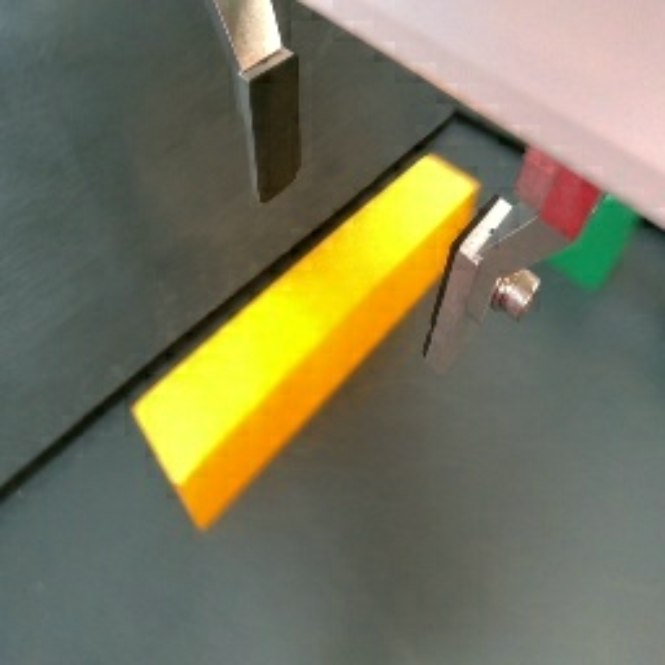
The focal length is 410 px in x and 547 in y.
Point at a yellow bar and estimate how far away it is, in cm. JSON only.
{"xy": [229, 406], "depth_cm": 16.8}
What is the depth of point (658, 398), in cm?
20.3
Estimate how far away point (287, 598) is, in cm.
16.5
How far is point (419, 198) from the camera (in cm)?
23.0
